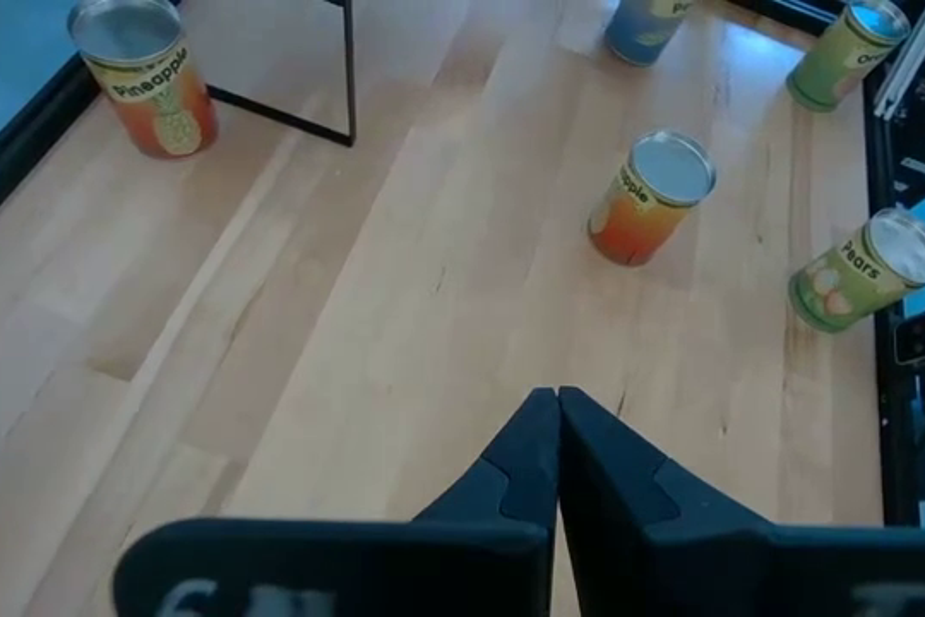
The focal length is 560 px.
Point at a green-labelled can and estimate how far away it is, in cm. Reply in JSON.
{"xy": [869, 28], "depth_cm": 54.7}
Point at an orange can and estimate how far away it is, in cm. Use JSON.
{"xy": [663, 180], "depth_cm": 40.8}
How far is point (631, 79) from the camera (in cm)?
58.9
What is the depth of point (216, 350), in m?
0.39
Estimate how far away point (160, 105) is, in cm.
39.1
